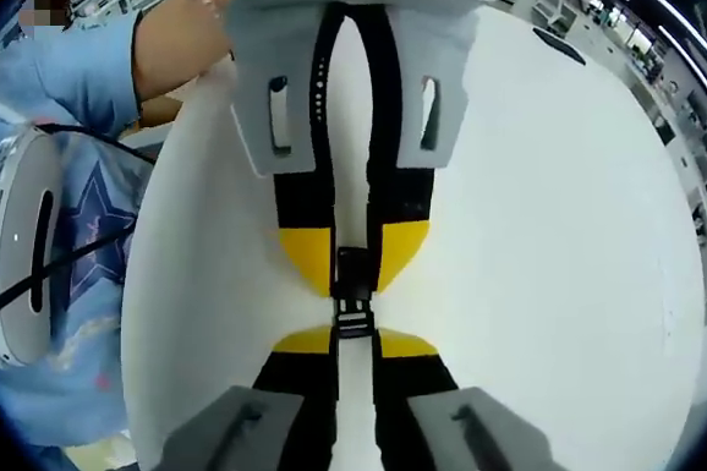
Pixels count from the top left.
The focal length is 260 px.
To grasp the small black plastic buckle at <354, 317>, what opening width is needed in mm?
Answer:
21 millimetres
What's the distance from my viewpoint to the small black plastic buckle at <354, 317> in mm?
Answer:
128 millimetres
